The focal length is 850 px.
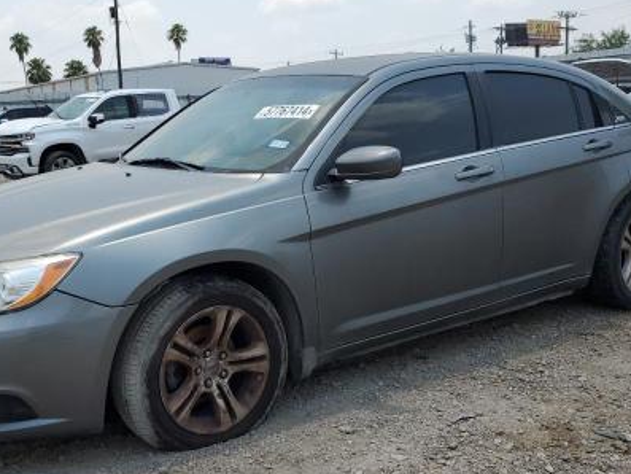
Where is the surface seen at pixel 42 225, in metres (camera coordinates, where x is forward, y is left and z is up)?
(3.45, 1.12, 0.05)

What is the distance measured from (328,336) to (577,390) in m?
1.23

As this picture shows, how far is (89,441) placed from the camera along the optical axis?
358cm

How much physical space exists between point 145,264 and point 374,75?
5.45 feet

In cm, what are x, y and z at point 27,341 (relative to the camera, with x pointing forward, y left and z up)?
(308, 106, -38)

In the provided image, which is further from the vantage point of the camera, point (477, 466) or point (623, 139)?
point (623, 139)

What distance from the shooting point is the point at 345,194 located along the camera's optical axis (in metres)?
3.91

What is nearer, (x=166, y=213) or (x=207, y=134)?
(x=166, y=213)

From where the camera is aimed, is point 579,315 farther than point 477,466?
Yes

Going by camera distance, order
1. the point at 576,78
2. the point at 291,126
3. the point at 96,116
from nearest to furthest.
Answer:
1. the point at 291,126
2. the point at 576,78
3. the point at 96,116

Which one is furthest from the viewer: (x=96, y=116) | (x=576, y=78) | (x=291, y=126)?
(x=96, y=116)

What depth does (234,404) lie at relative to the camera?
3543mm

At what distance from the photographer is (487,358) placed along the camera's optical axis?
4568mm

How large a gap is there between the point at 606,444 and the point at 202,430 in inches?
64.2

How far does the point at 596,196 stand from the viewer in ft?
16.5

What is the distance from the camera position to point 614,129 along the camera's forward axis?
207 inches

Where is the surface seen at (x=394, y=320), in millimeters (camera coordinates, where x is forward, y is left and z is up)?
(4096, -377, -398)

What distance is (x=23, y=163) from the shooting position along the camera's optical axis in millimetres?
14932

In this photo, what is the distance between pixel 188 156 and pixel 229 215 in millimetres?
840

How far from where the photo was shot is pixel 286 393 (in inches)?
162

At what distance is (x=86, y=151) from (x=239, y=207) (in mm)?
12352

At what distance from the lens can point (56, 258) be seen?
320 centimetres

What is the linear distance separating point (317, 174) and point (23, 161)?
40.3 ft
